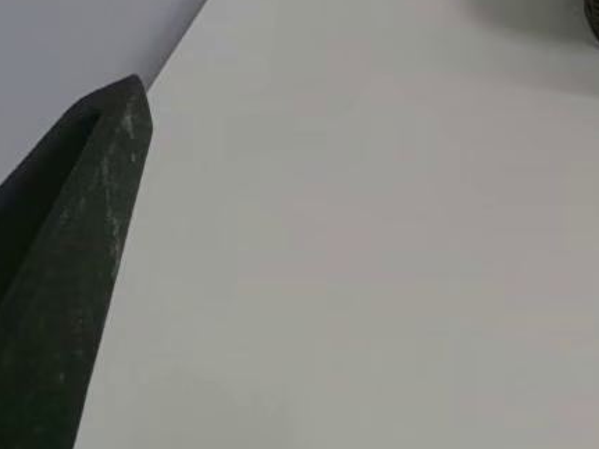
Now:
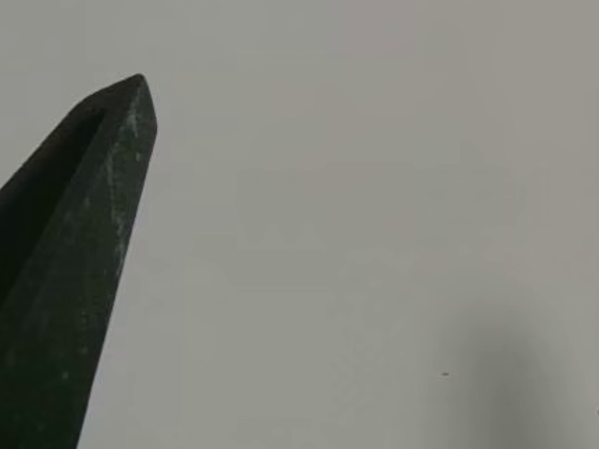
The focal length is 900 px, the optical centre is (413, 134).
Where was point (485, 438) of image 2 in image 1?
out of view
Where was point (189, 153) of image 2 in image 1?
[355, 408]
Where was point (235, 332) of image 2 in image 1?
out of view
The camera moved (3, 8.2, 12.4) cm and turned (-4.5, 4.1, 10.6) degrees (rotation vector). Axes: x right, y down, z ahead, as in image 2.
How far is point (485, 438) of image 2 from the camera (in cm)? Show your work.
Same point in image 1: out of view, so can't triangulate
Depth by eye ≈ 18.3 cm
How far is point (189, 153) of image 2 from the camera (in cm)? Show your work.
Same point in image 1: (355, 408)
Lens distortion: small
Without the rotation = (355, 408) rotated by (4.5, -4.1, -10.6) degrees = (336, 346)
Shift in y = 346 - 153 = 193 px
Pixels from centre = 346 - 134 = 212 px
Depth = (focal length · move down - pixels from centre · move ahead) / shift = (900 · 8.2 - 212 · 12.4) / 193 = (7380 - 2628.8) / 193 = 4751.2 / 193 = 24.6 cm
